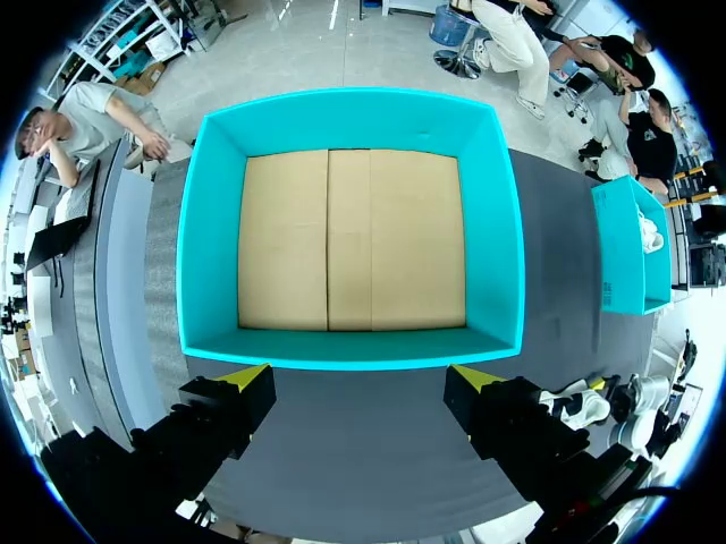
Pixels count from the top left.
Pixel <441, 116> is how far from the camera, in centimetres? That's 24.4 centimetres.
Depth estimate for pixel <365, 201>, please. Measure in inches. 13.5 inches.
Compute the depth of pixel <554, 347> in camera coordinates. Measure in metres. Close to 0.347 metres.
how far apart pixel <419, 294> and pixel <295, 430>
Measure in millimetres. 312 millimetres
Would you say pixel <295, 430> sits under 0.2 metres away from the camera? No
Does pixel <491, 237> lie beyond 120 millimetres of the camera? Yes
